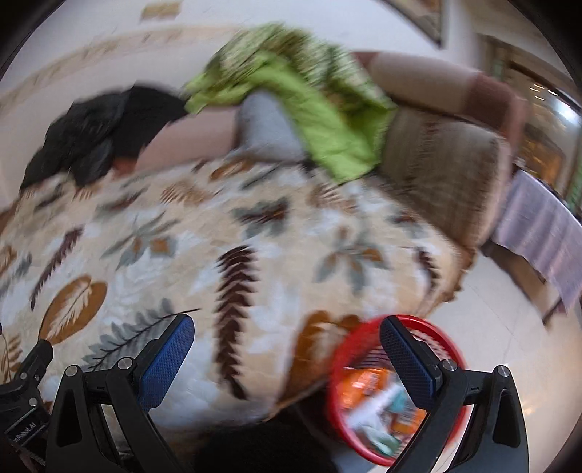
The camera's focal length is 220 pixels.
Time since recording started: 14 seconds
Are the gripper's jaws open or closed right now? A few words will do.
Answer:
They are open.
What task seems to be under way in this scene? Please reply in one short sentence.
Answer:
The gripper seems to be tidying up around a sofa, perhaps moving items to or from a red container.
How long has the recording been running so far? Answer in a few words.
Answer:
14 seconds
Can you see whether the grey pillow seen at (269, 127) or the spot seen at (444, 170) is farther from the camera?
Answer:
the grey pillow
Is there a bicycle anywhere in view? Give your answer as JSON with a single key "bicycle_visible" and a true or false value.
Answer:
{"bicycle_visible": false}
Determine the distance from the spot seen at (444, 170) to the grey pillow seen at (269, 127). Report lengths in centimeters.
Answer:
approximately 54.2 centimetres
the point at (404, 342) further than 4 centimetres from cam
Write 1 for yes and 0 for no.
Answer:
1
